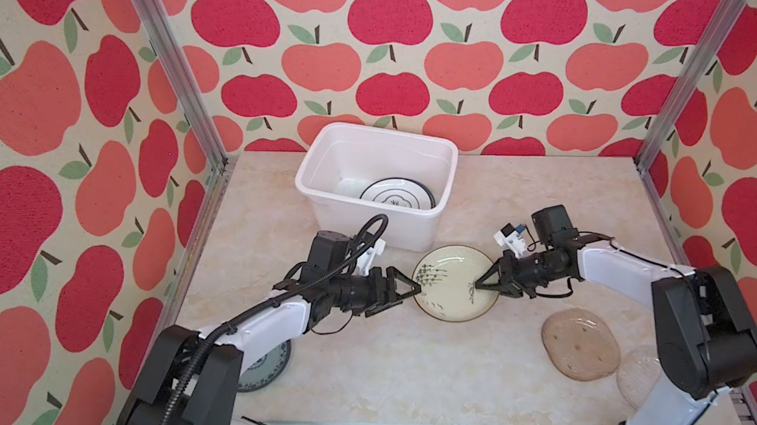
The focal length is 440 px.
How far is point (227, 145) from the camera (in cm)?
124.9
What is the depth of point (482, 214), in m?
1.115
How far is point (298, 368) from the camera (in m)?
0.878
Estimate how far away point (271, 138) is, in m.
1.223
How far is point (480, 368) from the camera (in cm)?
88.0
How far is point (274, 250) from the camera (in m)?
1.056
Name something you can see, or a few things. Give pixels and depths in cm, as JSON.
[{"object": "brown glass plate", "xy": [579, 342], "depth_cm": 90.8}]
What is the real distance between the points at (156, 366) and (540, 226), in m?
0.630
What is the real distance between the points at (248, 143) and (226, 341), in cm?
84.6
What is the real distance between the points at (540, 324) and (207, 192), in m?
0.927
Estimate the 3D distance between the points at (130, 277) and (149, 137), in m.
0.291
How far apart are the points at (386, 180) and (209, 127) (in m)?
0.504
